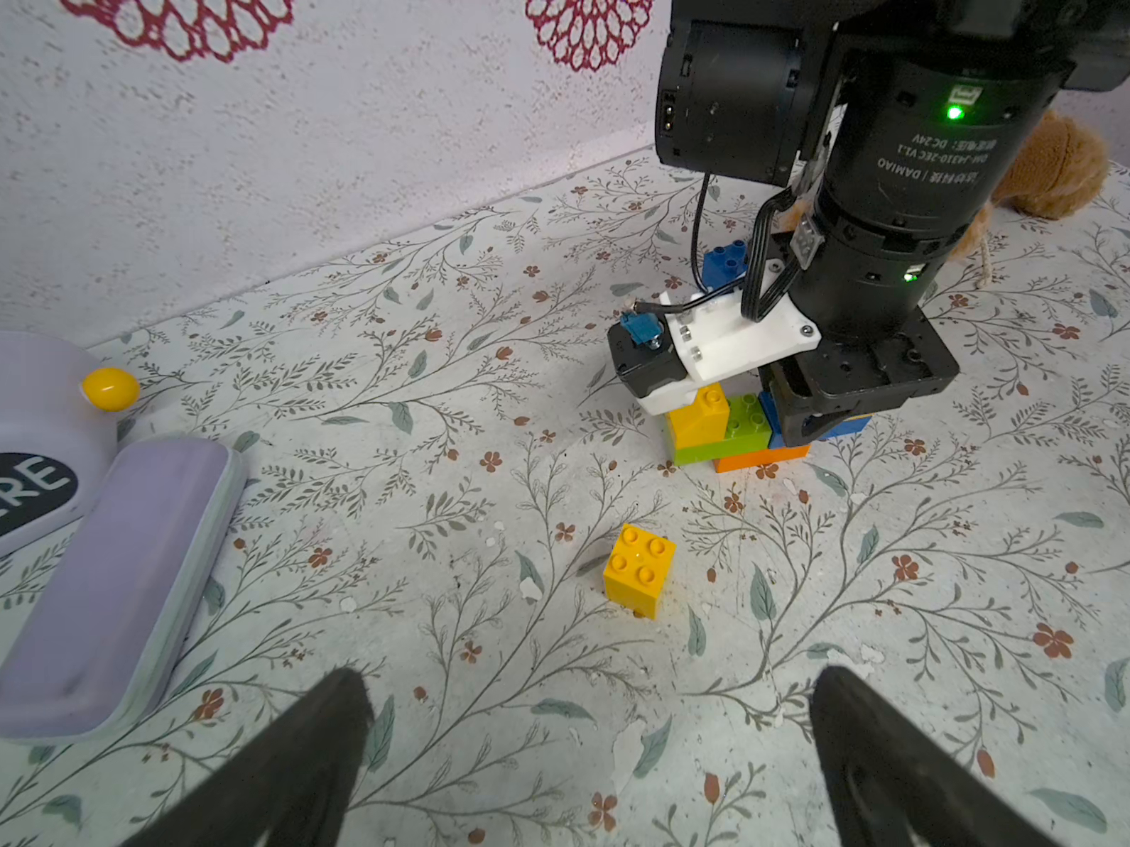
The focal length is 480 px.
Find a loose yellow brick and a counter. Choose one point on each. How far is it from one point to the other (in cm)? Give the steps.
Loose yellow brick: at (639, 569), depth ≈ 26.1 cm
Counter: at (469, 370), depth ≈ 40.3 cm
Offset across the image ≈ 17.6 cm
Depth offset = 40.3 - 26.1 = 14.2 cm
Total distance = √(offset across the image² + depth offset²) = √(17.6² + 14.2²) = 22.6 cm
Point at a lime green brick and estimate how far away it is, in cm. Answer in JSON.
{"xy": [746, 434], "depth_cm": 27.0}
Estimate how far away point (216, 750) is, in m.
0.259
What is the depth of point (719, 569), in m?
0.292
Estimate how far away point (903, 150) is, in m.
0.154
